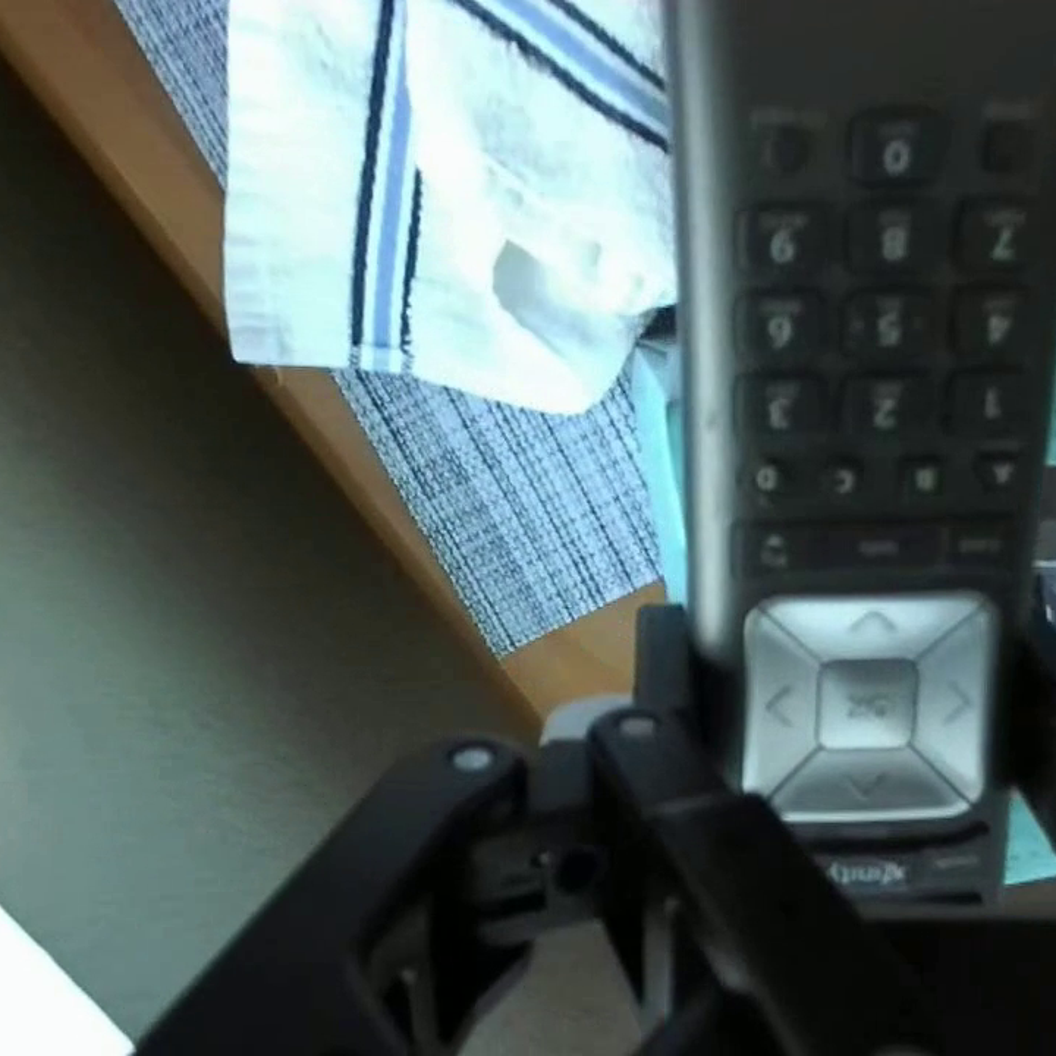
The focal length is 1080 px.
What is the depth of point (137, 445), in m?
0.301
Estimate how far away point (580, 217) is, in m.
0.274
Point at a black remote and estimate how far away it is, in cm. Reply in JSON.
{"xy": [879, 115], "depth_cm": 11.9}
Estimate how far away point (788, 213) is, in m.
0.122
